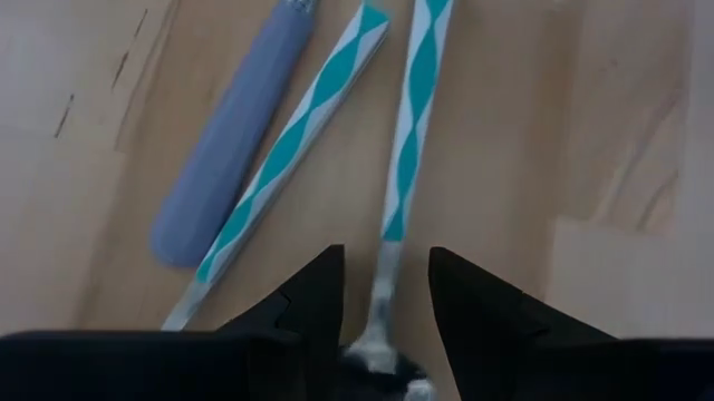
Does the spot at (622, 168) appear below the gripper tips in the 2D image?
No.
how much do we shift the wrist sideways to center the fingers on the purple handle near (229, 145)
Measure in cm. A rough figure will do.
Compared with the fingertips, the purple handle near (229, 145) sits off to the side by 5 centimeters to the left.
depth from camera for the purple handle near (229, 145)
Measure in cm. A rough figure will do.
The camera sees the purple handle near (229, 145) at a depth of 11 centimeters.
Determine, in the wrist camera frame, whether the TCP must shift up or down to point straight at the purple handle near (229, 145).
In the camera picture, the vertical way to aim at the purple handle near (229, 145) is up.
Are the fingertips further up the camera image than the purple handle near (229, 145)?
No.
